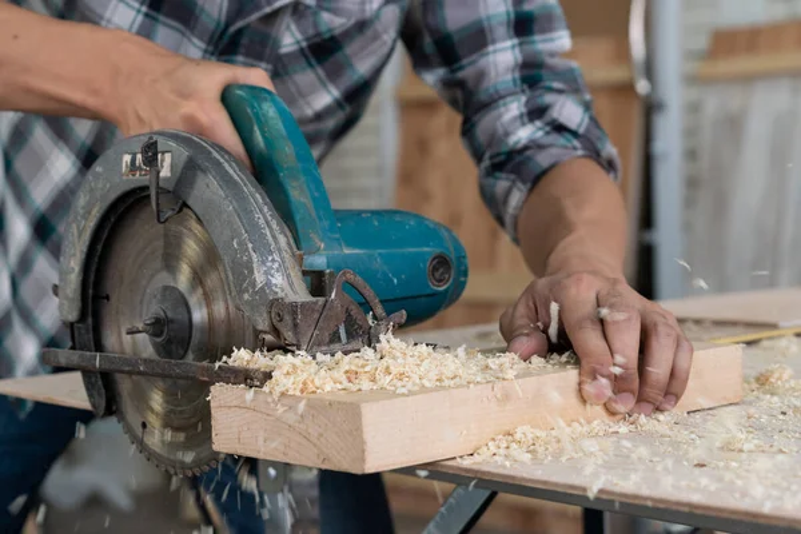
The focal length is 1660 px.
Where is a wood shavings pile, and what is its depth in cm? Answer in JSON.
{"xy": [387, 369], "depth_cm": 98.6}
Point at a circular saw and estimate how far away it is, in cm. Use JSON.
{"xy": [228, 274], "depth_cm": 103.4}
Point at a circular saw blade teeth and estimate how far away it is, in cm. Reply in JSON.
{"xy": [207, 338], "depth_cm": 107.5}
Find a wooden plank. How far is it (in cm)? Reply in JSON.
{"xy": [427, 417], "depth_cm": 95.7}
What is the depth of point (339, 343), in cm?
102.4
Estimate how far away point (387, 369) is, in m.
0.986
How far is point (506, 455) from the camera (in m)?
0.976
